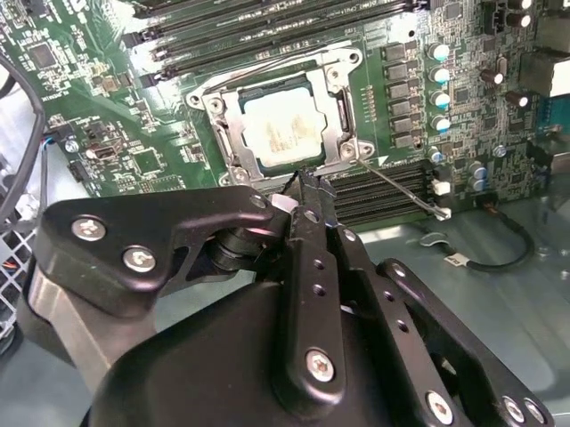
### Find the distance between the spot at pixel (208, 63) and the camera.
7.7 in.

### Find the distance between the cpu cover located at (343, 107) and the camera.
8.1 in.

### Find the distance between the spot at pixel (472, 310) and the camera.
7.3 in.

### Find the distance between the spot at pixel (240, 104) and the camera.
8.0 in.

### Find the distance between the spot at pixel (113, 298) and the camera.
2.5 in.

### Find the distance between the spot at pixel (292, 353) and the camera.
2.4 in.

